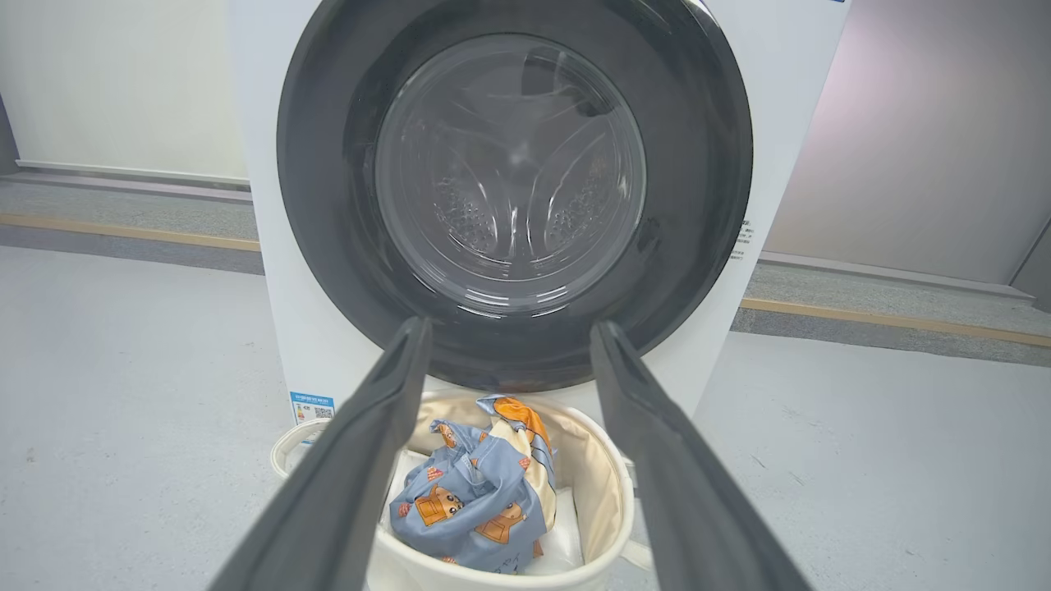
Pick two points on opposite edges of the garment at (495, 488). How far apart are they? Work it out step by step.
Physical size ~ 16.4 cm
Endpoints: (431, 456), (554, 519)
Size in the image = sqrt((554 - 431)**2 + (519 - 456)**2) = 138 px
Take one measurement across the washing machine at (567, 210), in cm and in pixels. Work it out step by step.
Physical size ~ 60.4 cm
Endpoints: (255, 210), (775, 210)
Size in the image = 775 - 255 = 520 px
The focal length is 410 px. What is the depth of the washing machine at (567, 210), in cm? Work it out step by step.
Distance = focal length * physical size / size in the image = 410 * 60.4 / 520 = 47.6 cm
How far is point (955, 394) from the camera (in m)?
1.048
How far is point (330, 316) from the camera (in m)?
0.546
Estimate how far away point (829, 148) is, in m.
1.317
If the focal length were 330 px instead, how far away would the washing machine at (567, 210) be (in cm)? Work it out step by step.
Distance = focal length * physical size / size in the image = 330 * 60.4 / 520 = 38.3 cm
